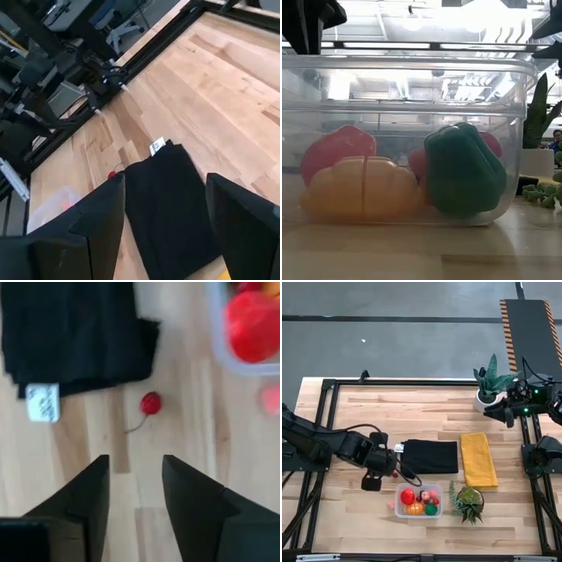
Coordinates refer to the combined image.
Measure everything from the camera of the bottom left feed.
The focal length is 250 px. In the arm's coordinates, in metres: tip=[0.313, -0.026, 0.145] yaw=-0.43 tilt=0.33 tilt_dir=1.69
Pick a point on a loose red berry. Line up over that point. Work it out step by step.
Loose red berry: pixel (151, 403)
Going straight down, the gripper lands at: (153, 432)
Offset right in the picture ≈ -0.002 m
Offset up in the picture ≈ 0.029 m
Picture right, in the arm's axes = (cos(yaw), sin(yaw)) = (cos(-0.43), sin(-0.43)) = (0.909, -0.417)
Picture up, in the arm's axes = (-sin(yaw), cos(yaw)) = (0.417, 0.909)
Move = offset right × picture right + offset up × picture up = -0.002 × (0.909, -0.417) + 0.029 × (0.417, 0.909) = (0.010, 0.027) m
Goal = tip + move = (0.313, -0.026) + (0.010, 0.027) = (0.323, 0.001) m
Length of the move = √(0.010² + 0.027²) = 0.029 m
Lined up before the move (within 0.02 m)? 0.029 ≥ 0.02, so no
